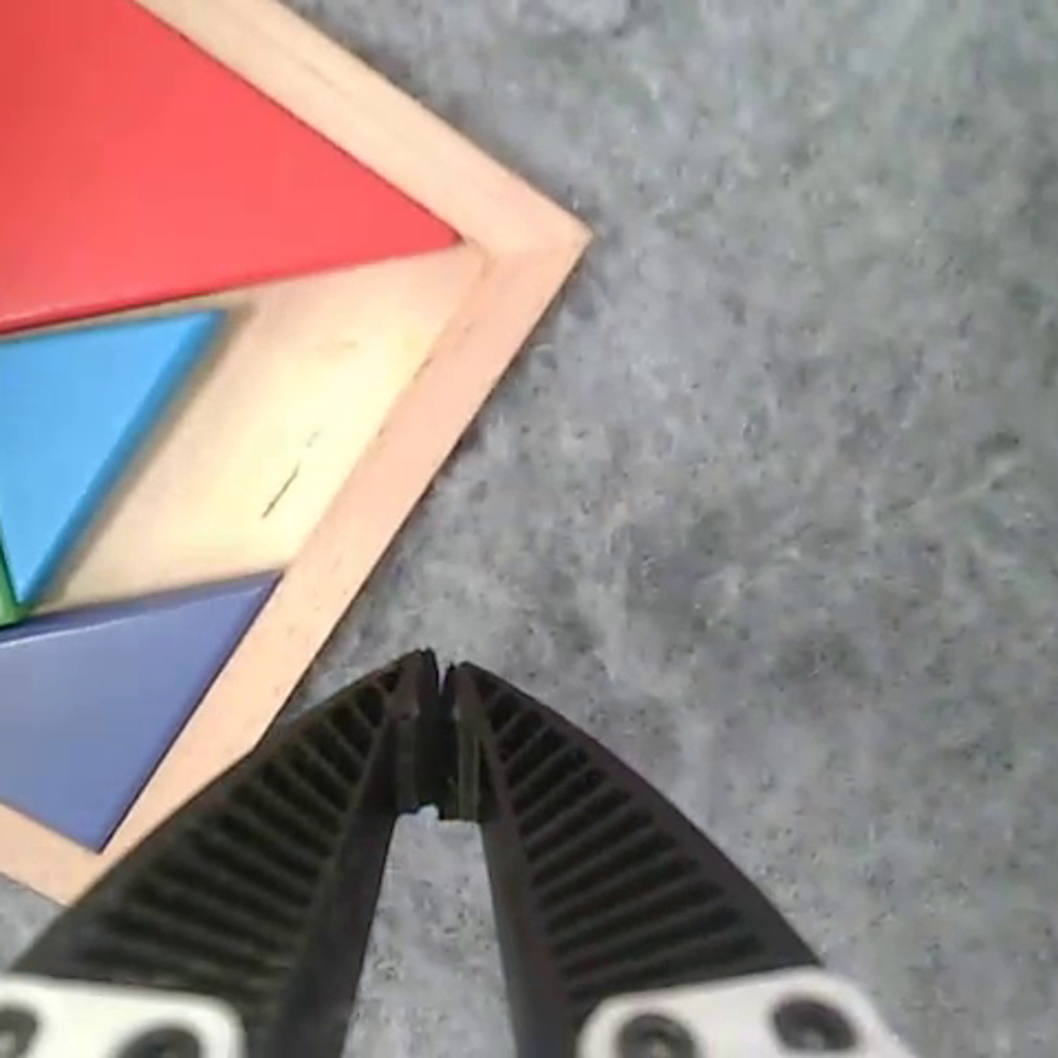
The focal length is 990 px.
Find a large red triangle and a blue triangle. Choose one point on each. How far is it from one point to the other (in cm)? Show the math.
Large red triangle: at (82, 166), depth ≈ 12.5 cm
Blue triangle: at (58, 710), depth ≈ 14.0 cm
Gap in the image plane ≈ 7.2 cm
Depth gap = 14.0 - 12.5 = 1.5 cm
Total distance = √(gap in the image plane² + depth gap²) = √(7.2² + 1.5²) = 7.4 cm
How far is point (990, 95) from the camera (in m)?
0.141
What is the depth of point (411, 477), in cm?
13.8
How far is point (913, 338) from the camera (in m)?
0.146
